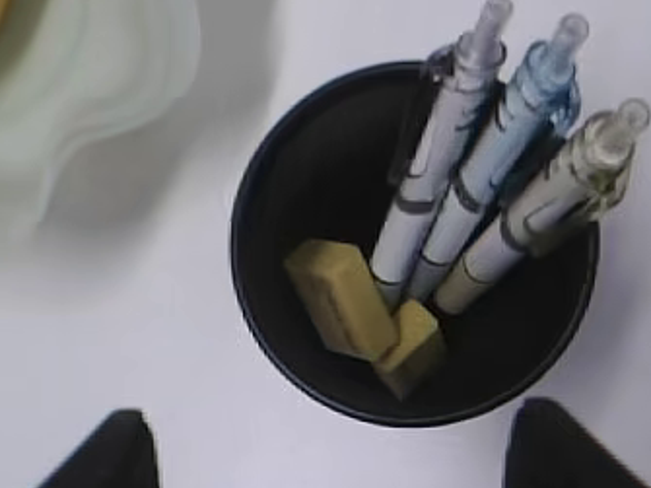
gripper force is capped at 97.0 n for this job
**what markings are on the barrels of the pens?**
the pens have pale barrels with dark grey bands and marks on them.

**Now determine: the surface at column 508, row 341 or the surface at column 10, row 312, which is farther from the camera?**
the surface at column 10, row 312

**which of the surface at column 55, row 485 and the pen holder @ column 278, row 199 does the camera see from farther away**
the pen holder @ column 278, row 199

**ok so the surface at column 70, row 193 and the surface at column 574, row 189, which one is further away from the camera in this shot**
the surface at column 70, row 193

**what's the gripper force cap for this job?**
the gripper force is capped at 97.0 n.

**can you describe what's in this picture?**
a round black container on a white surface holds three click pens and two yellowish blocks, with part of a pale wavy-edged object at the top left and dark gripper tips at the bottom.

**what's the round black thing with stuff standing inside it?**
a black cup or container

